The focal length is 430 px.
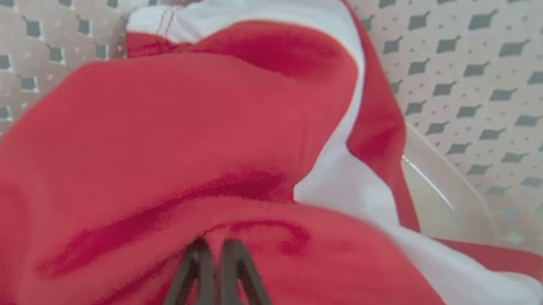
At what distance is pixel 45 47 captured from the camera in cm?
12.4

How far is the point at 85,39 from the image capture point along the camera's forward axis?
0.132 meters

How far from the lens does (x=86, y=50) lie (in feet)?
0.443

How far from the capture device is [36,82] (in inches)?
5.19
